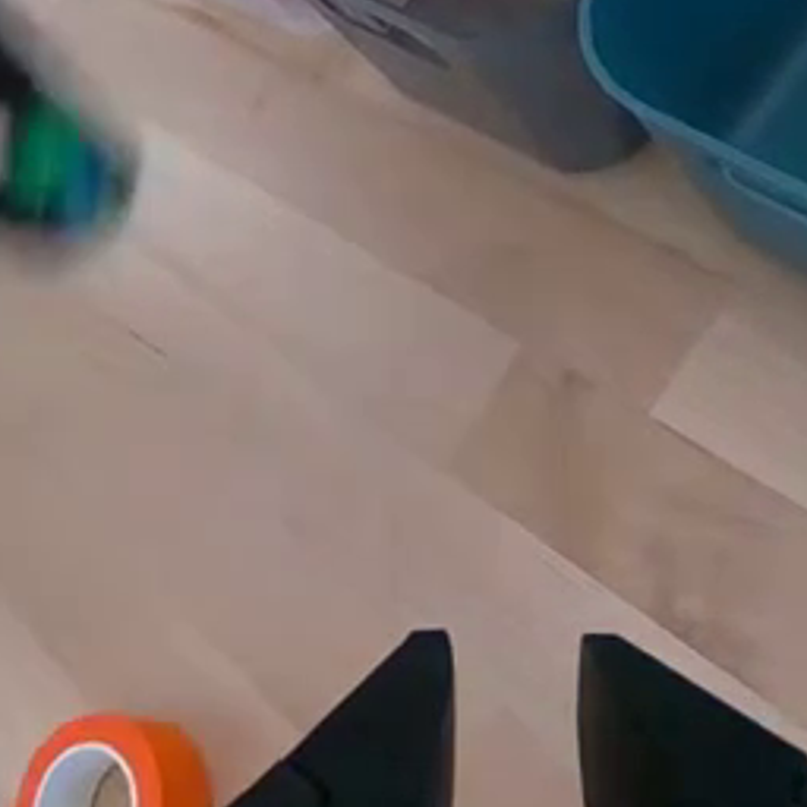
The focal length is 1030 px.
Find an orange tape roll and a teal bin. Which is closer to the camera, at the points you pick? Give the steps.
Orange tape roll: pixel (105, 748), depth ≈ 32.6 cm
Teal bin: pixel (729, 23), depth ≈ 28.2 cm
Comparison: 28.2 < 32.6
Closer: teal bin
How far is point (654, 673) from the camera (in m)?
0.09
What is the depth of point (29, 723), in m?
0.38
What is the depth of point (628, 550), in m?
0.29
